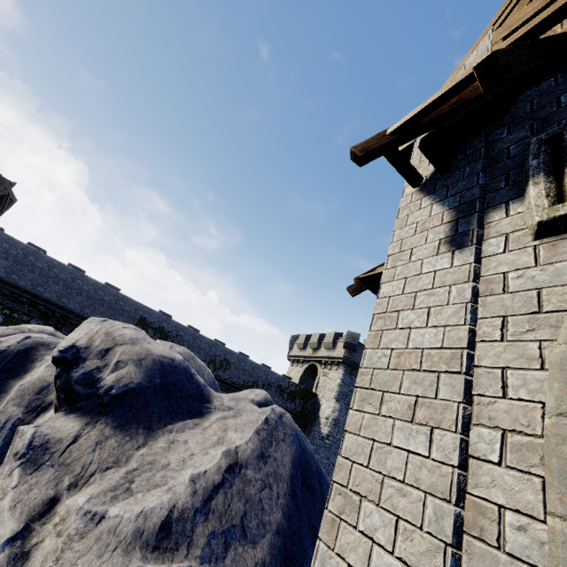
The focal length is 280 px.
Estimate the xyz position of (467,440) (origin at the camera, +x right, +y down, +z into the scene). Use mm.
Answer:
(1111, 951, 1714)

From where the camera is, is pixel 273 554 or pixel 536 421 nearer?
pixel 536 421

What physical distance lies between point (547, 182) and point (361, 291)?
551 cm

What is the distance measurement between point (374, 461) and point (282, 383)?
26.2 metres

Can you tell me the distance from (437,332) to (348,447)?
1159mm

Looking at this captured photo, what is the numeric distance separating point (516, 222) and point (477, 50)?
3.54 meters

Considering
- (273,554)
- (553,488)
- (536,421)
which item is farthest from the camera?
(273,554)

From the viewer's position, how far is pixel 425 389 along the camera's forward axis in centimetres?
204

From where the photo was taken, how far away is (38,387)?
356 cm

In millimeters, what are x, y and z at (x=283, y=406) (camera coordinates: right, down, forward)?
(42, 11503, 26578)

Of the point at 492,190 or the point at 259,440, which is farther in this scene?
the point at 259,440

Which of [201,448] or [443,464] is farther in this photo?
[201,448]

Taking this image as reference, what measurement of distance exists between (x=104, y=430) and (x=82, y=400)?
391 millimetres

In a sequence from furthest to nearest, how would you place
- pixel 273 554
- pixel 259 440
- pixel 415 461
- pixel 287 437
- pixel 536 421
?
pixel 287 437 > pixel 259 440 > pixel 273 554 > pixel 415 461 > pixel 536 421

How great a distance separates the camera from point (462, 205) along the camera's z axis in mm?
2705

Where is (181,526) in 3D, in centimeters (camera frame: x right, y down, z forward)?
(-73, 173, 202)

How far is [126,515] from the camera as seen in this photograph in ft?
6.19

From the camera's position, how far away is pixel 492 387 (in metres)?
1.77

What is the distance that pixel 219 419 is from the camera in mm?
3549

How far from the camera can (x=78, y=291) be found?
1972 centimetres

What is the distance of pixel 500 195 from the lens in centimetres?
249

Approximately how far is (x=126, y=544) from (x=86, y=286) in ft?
73.5

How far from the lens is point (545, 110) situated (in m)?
2.60
